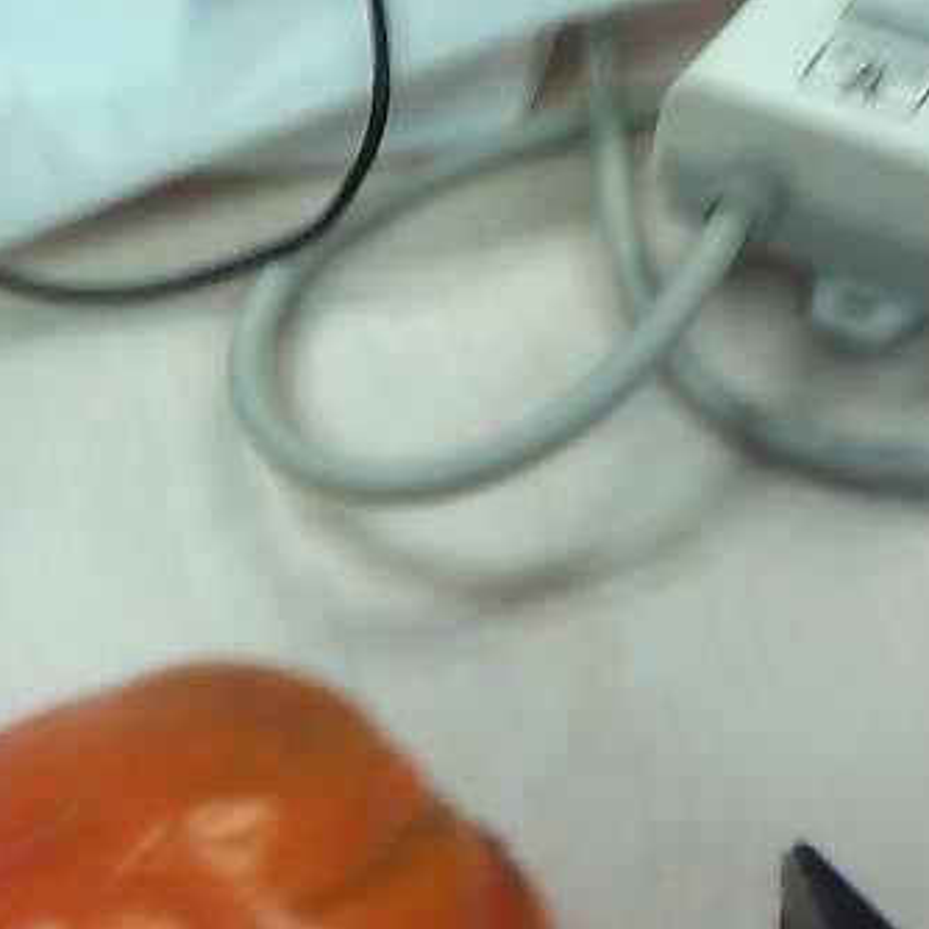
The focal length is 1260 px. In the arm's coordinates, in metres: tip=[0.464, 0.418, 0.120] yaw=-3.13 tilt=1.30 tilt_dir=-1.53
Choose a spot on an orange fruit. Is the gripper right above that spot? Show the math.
Orange fruit: pixel (193, 860)
Where the gripper would land: (287, 863)
Error right in the image ≈ -0.002 m
Error up in the image ≈ -0.007 m
Image right, in the arm's axes = (cos(yaw), sin(yaw)) = (cos(-3.13), sin(-3.13)) = (-1.000, -0.012)
Image up, in the arm's axes = (-sin(yaw), cos(yaw)) = (0.012, -1.000)
Move = error right · image right + error up · image up = -0.002 · (-1.000, -0.012) + (-0.007) · (0.012, -1.000) = (0.002, 0.007) m
Goal = tip + move = (0.464, 0.418) + (0.002, 0.007) = (0.466, 0.425) m
Distance to move = √(0.002² + 0.007²) = 0.007 m
Lined up (within 0.02 m)? 0.007 < 0.02, so yes
